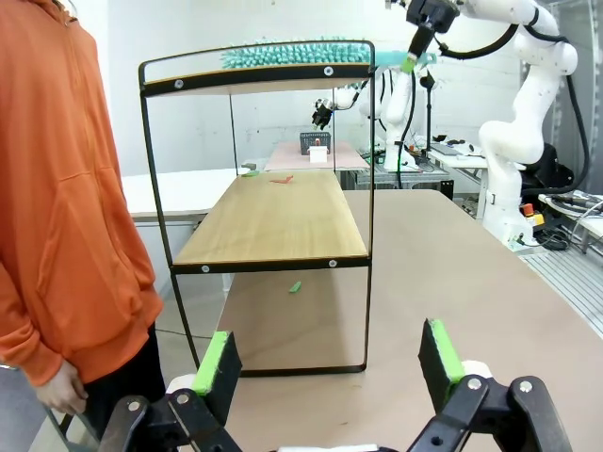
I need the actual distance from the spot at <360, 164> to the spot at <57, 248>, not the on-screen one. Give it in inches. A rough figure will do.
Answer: Best guess: 70 inches.
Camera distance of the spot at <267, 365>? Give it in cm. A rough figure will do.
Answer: About 41 centimeters from the camera.
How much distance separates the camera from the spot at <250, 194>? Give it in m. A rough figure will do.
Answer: The camera is 0.54 meters from the spot at <250, 194>.
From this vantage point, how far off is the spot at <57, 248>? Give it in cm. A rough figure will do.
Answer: Roughly 37 centimeters.
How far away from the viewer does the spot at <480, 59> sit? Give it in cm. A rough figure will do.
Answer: The spot at <480, 59> sits about 288 centimeters away.
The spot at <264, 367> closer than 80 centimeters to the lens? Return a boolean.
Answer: True
